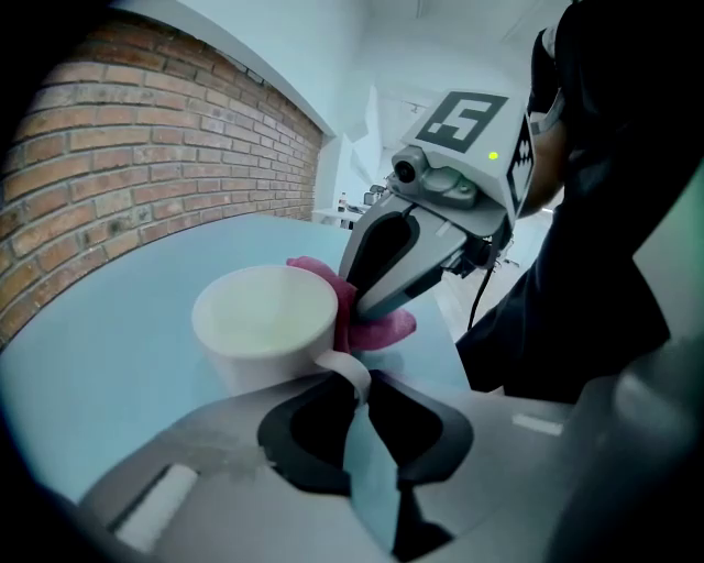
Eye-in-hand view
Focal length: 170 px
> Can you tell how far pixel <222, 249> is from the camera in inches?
About 13.4 in
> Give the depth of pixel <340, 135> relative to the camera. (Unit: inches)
About 44.4 in
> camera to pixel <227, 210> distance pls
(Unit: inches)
About 22.9 in
